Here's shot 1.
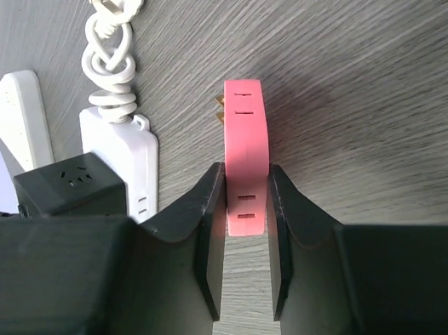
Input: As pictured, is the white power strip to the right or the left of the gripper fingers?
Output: left
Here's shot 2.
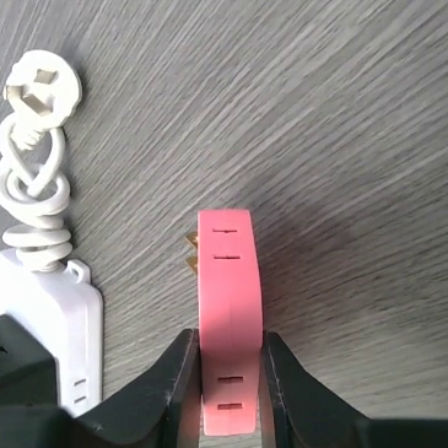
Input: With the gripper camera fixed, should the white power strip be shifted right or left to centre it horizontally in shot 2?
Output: right
